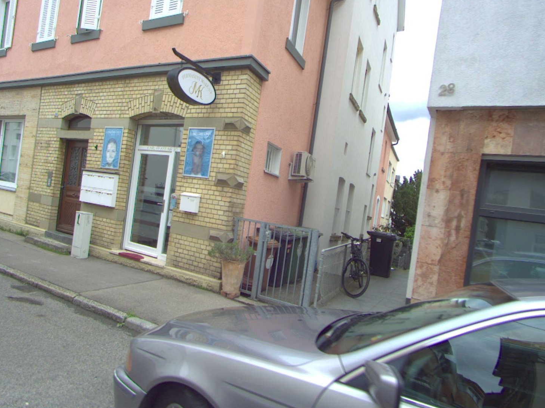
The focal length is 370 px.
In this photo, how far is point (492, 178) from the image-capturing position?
4.67 metres

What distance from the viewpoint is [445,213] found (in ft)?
15.4

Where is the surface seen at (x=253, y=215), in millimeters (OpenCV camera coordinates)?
(-377, 208, 7044)

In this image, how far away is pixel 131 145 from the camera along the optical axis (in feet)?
25.4

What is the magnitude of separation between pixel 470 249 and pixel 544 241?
73 centimetres

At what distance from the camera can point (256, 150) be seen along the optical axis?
6836 millimetres

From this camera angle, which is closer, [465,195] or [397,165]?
[465,195]

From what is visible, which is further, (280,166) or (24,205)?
(24,205)

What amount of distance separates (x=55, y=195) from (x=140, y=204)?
2.02 metres

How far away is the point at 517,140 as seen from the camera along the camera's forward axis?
4.39m

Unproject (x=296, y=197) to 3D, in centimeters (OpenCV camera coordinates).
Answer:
(57, -15, 912)

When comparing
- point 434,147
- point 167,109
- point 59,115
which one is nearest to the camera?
point 434,147

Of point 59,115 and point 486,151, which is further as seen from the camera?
point 59,115

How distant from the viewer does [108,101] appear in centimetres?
801

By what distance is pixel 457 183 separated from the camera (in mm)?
4619

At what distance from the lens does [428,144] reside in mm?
5011

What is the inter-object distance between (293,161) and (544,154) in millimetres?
5054

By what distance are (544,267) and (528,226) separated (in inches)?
17.9

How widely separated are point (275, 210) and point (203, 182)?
2017 millimetres

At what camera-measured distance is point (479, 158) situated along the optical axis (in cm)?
455

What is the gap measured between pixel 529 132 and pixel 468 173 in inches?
28.4

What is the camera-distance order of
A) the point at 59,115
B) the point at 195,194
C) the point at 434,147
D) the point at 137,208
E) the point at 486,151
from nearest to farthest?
the point at 486,151 → the point at 434,147 → the point at 195,194 → the point at 137,208 → the point at 59,115

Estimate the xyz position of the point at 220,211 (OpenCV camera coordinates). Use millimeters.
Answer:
(-894, 128, 6318)
